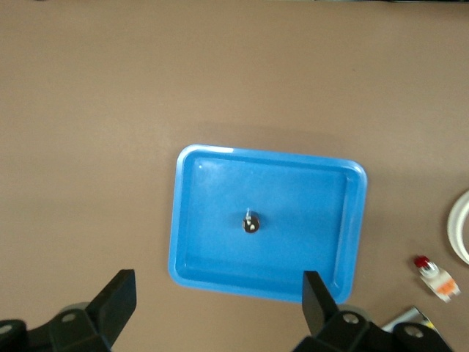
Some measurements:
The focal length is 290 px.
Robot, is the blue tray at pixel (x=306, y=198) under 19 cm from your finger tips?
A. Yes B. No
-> B
